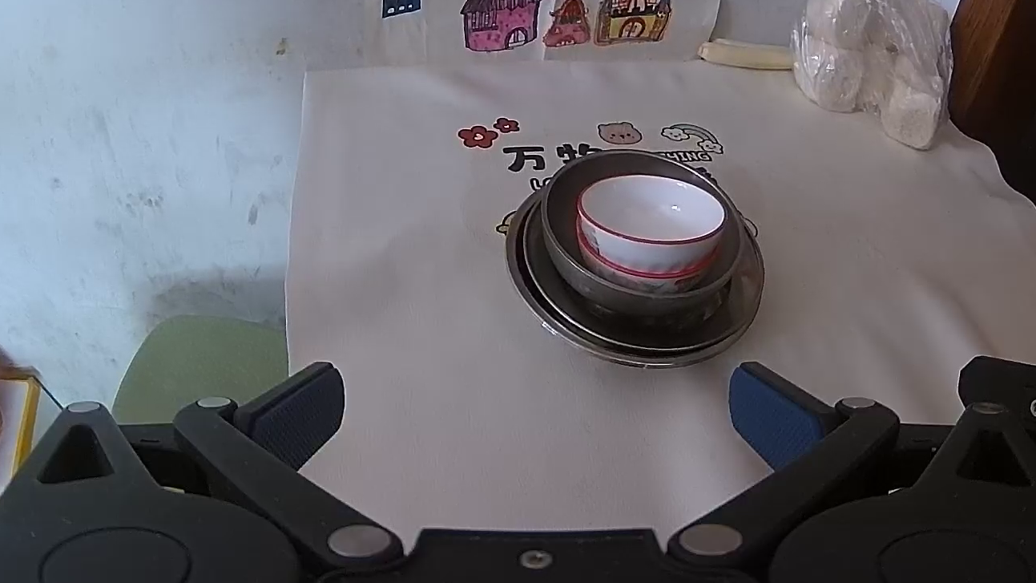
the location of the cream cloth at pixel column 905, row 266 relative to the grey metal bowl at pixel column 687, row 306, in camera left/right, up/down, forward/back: 0.23 m to the right, 0.01 m up and 0.11 m forward
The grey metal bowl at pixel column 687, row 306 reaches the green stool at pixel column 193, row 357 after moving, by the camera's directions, 0.48 m to the left, 0.11 m down and 0.26 m forward.
